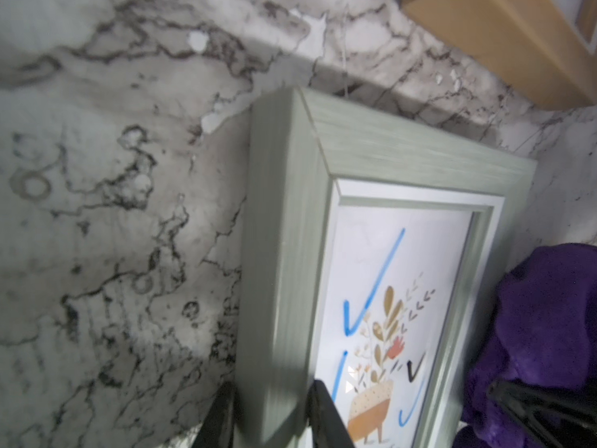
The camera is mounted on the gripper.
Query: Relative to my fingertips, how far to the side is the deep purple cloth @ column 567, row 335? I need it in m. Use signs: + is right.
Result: +0.141
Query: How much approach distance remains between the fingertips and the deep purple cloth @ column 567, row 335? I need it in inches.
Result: 1.2
